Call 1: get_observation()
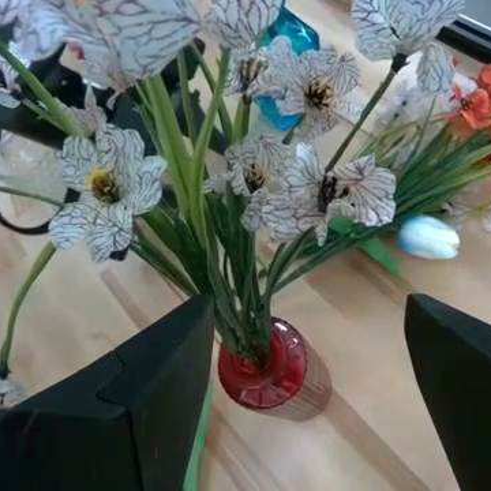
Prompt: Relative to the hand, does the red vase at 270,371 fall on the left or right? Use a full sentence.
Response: The lateral correction needed for the red vase at 270,371 is to the left.

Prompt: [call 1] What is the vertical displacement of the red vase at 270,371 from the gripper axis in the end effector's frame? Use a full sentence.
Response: Relative to where the jaws point in the wrist view, the red vase at 270,371 is 9.0 centimeters down.

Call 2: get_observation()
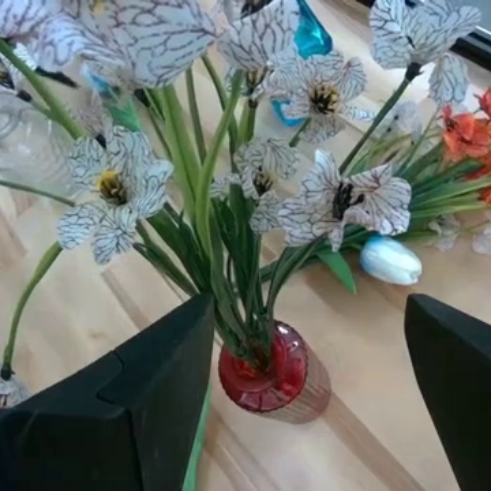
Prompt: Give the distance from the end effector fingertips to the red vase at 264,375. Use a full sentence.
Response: The red vase at 264,375 sits 13.4 centimeters from the gripper's fingertips.

